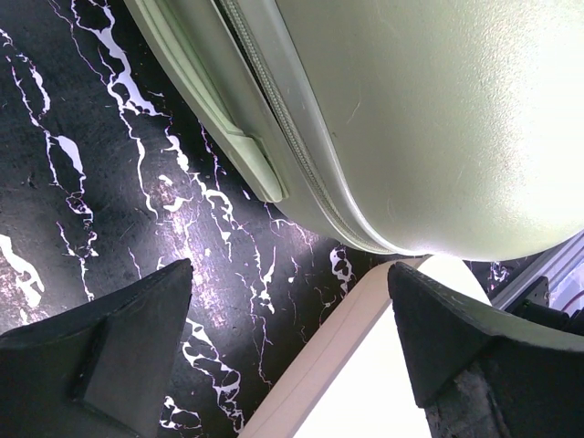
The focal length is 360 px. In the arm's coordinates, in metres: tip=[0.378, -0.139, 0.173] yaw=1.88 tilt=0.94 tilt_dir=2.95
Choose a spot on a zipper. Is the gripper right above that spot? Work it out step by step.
Zipper: pixel (301, 154)
Going straight down, the gripper lands at: (180, 231)
Error right in the picture ≈ 0.030 m
Error up in the picture ≈ 0.052 m
Picture right, in the arm's axes = (cos(yaw), sin(yaw)) = (cos(1.88), sin(1.88)) = (-0.304, 0.953)
Picture up, in the arm's axes = (-sin(yaw), cos(yaw)) = (-0.953, -0.304)
Move = error right × picture right + error up × picture up = 0.030 × (-0.304, 0.953) + 0.052 × (-0.953, -0.304) = (-0.059, 0.013) m
Goal = tip + move = (0.378, -0.139) + (-0.059, 0.013) = (0.319, -0.126) m
Distance to move = √((-0.059)² + 0.013²) = 0.060 m
Lined up (within 0.02 m)? 0.060 ≥ 0.02, so no
